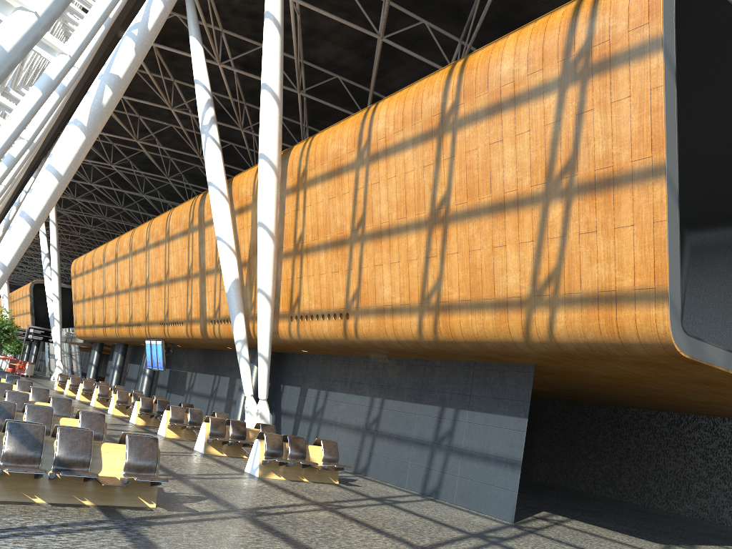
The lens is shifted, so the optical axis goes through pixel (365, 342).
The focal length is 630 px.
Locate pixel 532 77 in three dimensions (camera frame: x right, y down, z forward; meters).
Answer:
(2.58, -4.09, 9.72)

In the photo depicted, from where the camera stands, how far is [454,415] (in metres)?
13.7

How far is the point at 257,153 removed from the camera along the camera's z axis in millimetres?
44145

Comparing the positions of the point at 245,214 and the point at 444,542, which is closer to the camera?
the point at 444,542

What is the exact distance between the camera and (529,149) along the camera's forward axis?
9.86 meters

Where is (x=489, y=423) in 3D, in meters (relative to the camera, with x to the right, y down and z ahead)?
(2.51, 1.64, 12.81)

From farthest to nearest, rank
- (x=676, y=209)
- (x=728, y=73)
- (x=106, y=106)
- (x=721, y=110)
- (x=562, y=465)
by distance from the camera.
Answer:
(x=562, y=465), (x=106, y=106), (x=721, y=110), (x=728, y=73), (x=676, y=209)

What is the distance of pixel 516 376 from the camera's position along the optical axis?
40.9 ft

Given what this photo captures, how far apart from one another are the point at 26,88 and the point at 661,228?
1651cm

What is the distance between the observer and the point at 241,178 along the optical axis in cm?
1891

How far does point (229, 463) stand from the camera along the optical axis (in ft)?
45.4

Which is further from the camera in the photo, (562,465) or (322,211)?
(562,465)

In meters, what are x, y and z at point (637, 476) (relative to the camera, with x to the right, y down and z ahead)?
(9.12, 4.49, 21.19)

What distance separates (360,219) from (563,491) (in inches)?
502

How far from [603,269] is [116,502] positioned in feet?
23.6

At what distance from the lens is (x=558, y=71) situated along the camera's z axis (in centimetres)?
933

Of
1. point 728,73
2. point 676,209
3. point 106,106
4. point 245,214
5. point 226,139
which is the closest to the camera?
point 676,209

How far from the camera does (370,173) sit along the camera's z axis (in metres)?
13.3

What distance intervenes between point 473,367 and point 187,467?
6.19 m

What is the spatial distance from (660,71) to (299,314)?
33.5 ft

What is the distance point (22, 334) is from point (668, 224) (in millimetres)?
60228

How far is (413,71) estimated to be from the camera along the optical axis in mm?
30344

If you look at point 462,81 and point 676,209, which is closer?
point 676,209
